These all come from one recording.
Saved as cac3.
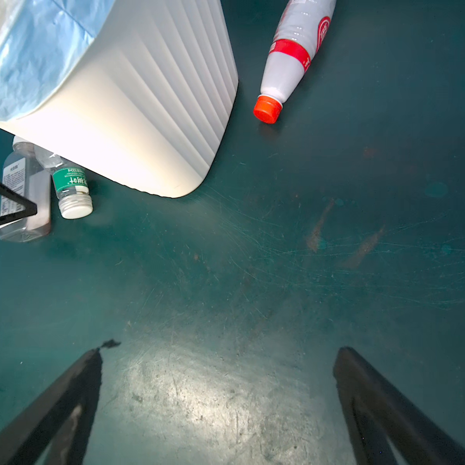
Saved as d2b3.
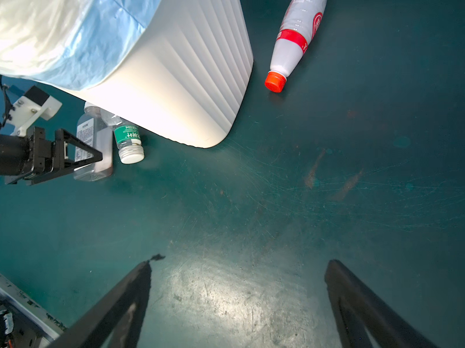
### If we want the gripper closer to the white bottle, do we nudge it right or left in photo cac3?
right

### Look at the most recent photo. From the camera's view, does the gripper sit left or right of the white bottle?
left

